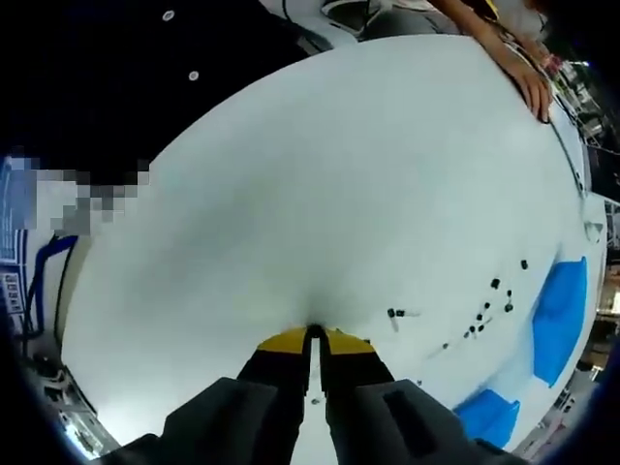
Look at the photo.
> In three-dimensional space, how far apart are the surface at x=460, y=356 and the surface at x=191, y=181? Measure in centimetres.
Estimated: 25.7 centimetres.
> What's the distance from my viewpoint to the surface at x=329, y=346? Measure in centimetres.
8.6 centimetres or so.
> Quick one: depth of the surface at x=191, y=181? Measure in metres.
0.130 metres.
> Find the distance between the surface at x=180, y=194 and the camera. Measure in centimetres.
The surface at x=180, y=194 sits about 13.0 centimetres away.
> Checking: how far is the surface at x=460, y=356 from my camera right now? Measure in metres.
About 0.115 metres from the camera.
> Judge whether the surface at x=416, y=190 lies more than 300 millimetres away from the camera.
No.
